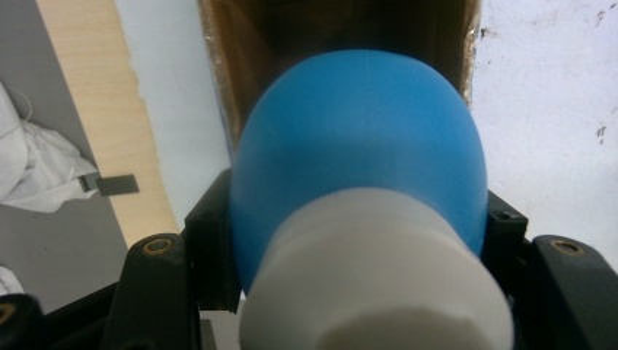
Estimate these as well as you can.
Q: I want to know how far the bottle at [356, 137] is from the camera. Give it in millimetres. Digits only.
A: 70
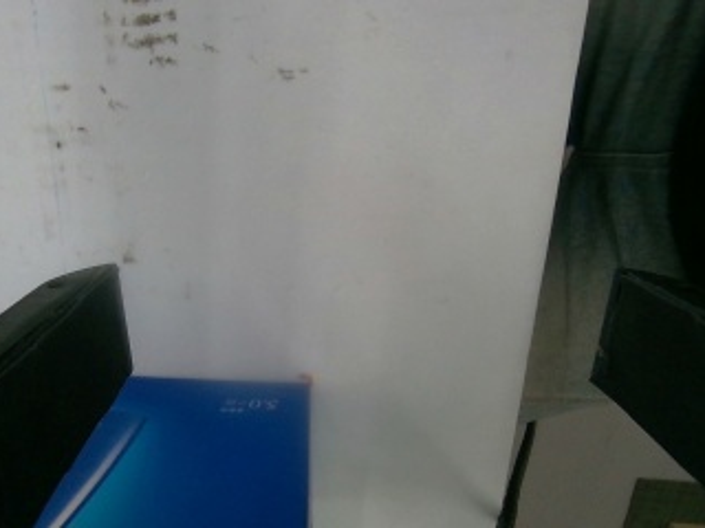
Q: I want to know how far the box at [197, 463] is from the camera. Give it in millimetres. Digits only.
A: 230
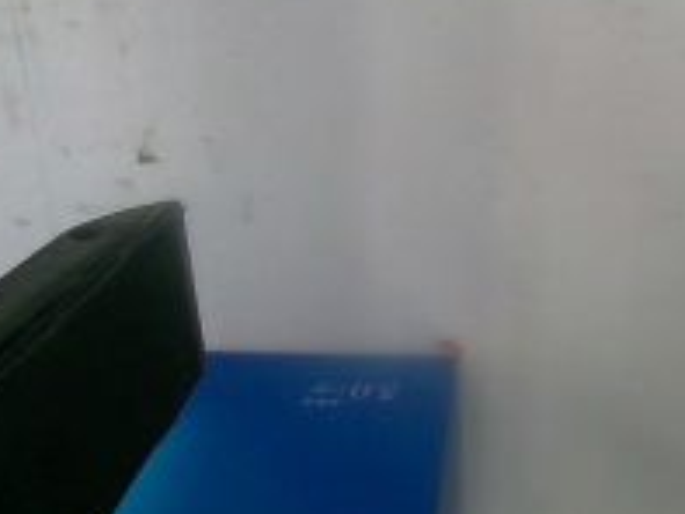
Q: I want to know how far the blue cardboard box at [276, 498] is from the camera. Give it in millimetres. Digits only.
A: 234
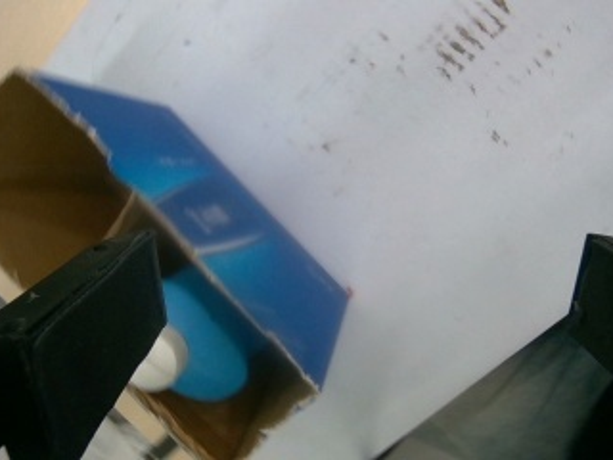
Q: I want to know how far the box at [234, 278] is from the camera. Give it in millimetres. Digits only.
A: 243
